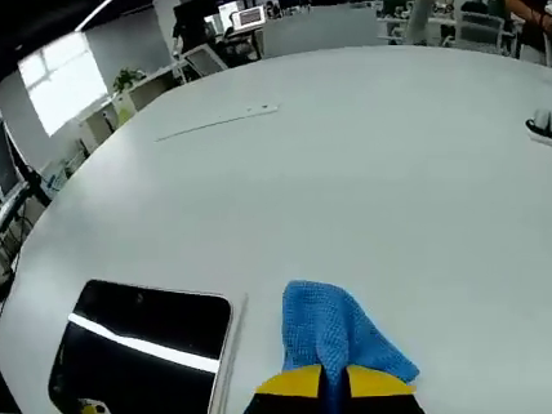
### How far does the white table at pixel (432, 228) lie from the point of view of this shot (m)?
The camera is 0.188 m from the white table at pixel (432, 228).

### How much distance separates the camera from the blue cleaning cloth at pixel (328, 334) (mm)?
Estimated at 102 mm.

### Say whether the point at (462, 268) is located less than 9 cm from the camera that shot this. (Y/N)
N

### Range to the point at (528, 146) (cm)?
Roughly 23.2 cm.

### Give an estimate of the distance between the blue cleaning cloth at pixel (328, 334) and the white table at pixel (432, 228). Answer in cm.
About 13.9 cm, straight-line.

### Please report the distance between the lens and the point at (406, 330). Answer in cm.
13.7 cm.

